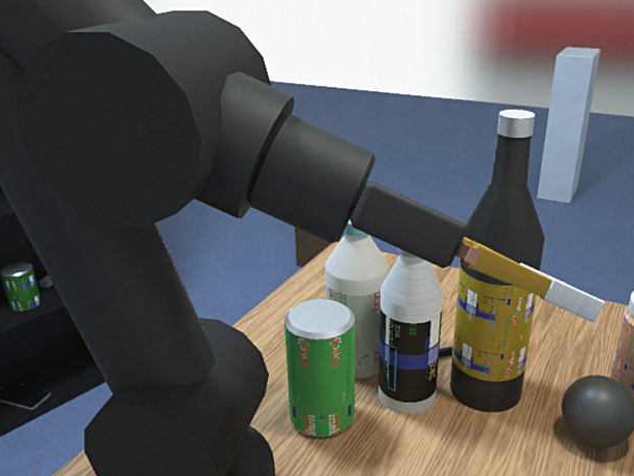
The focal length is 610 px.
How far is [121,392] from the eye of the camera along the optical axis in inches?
17.68

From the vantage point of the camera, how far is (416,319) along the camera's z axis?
0.57m

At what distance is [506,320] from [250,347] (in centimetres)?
24.2

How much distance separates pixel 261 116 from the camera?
0.33 m

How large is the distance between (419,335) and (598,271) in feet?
6.57

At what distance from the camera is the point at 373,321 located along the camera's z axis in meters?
0.65

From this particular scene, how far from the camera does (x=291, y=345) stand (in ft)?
1.85

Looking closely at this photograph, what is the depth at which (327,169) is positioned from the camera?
1.115 feet

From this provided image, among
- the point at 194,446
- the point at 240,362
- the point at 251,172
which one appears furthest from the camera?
the point at 240,362

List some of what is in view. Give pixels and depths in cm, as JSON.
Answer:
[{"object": "can", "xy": [321, 366], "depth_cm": 55.8}, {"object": "bottle", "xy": [410, 335], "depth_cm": 58.2}, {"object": "ball", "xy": [599, 411], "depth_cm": 54.0}]

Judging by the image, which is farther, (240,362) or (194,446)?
(240,362)

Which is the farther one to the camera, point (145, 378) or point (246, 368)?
point (246, 368)

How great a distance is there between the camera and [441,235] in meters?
0.33

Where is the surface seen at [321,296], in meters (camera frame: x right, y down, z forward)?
(0.006, 0.080, 0.840)

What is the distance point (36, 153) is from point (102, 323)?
136mm

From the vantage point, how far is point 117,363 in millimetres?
436

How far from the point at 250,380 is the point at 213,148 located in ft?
0.78

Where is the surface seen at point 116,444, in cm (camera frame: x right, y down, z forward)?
(-14.5, 14.9, 44.7)
